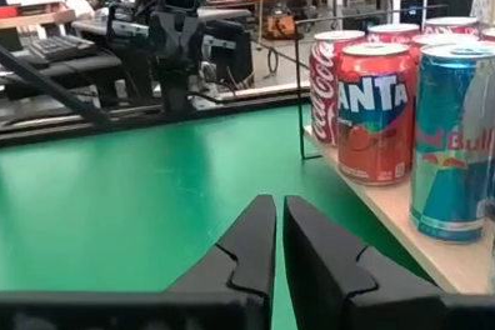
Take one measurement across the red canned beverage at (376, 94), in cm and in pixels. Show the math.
Physical size ≈ 12.4 cm
Opposite edges: (376, 44), (376, 184)
Apparent size = 184 − 44 = 140 px
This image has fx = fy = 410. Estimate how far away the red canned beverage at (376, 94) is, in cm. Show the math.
Distance from the camera = focal length × physical size / apparent size = 410 × 12.4 / 140 = 36.3 cm
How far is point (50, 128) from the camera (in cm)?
74.2
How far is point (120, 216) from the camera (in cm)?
44.2
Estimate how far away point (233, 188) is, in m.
0.49
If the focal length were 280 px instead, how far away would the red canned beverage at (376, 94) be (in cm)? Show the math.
Distance from the camera = focal length × physical size / apparent size = 280 × 12.4 / 140 = 24.8 cm
